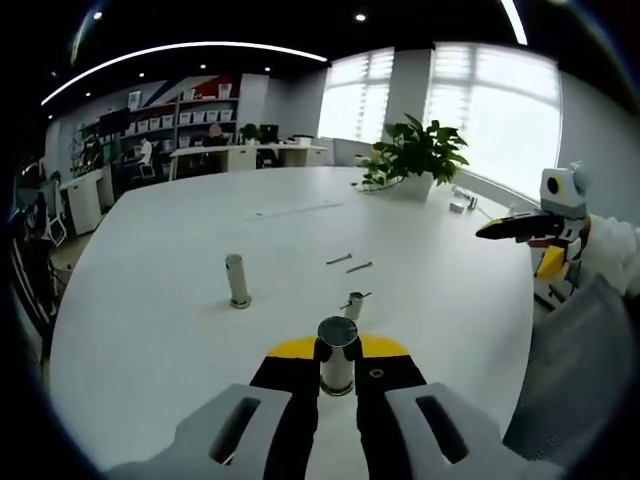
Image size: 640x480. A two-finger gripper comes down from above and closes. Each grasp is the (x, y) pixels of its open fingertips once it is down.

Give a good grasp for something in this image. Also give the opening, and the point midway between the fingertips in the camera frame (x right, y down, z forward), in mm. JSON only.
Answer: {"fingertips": [[220, 284], [254, 278]], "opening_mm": 41, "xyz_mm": [-110, 42, 221]}

